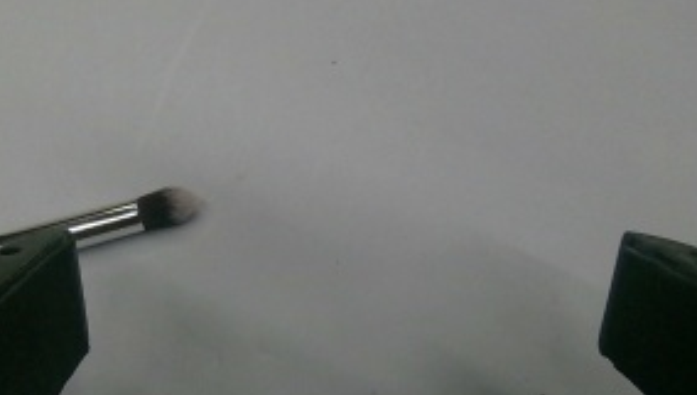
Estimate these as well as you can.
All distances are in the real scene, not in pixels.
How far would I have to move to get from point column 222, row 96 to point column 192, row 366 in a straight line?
In the real scene, point column 222, row 96 and point column 192, row 366 are separated by 73 mm, point to point.
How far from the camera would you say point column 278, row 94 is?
Measured from the camera, point column 278, row 94 is 148 mm away.
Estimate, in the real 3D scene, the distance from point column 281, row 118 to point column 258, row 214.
The distance separating point column 281, row 118 and point column 258, row 214 is roughly 30 mm.
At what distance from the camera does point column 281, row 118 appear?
The distance between the lens and point column 281, row 118 is 143 mm.
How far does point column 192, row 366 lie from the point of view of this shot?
The camera depth at point column 192, row 366 is 105 mm.
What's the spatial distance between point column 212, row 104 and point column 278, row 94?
In the real scene, point column 212, row 104 and point column 278, row 94 are separated by 18 mm, point to point.
